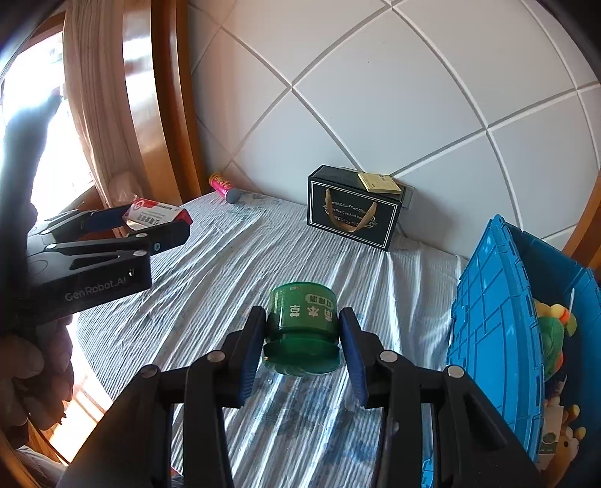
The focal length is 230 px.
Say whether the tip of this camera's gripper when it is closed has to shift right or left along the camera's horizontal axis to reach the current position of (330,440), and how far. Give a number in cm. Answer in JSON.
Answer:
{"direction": "right", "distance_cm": 5.7}

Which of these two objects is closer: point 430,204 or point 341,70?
point 341,70

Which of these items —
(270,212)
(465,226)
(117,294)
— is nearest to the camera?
(117,294)

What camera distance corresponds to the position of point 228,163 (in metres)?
0.934

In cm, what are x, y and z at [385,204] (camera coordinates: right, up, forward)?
(23.2, 13.7, 58.9)

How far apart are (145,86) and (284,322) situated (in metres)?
1.117

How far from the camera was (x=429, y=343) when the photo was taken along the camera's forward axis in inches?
18.02

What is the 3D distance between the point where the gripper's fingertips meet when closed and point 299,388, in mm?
366

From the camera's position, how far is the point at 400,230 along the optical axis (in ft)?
2.475

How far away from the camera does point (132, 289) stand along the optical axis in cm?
9.2

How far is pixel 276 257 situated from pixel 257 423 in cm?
45.0

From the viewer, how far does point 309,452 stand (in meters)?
0.313

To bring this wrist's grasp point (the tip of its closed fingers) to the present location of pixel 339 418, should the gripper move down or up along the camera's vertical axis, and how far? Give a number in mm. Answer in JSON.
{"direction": "down", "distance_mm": 282}

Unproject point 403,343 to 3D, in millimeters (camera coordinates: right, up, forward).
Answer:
(236, -205, 465)

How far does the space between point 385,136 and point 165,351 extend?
32.44 inches

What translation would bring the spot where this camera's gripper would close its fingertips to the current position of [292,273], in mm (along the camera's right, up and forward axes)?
(-22, -17, 500)

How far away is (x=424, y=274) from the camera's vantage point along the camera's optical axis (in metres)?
0.617

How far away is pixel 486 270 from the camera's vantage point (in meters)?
0.320

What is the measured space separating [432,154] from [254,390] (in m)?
0.750

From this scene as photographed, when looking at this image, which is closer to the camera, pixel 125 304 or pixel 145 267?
pixel 145 267

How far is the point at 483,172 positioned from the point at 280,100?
682mm

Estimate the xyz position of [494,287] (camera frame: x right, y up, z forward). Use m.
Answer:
(0.315, -0.054, 0.274)

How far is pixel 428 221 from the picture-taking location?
67.9 cm

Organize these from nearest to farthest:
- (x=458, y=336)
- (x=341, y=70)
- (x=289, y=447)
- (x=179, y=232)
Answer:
(x=179, y=232), (x=289, y=447), (x=458, y=336), (x=341, y=70)

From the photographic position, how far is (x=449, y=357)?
35.7 centimetres

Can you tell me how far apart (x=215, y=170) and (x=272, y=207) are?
0.398 metres
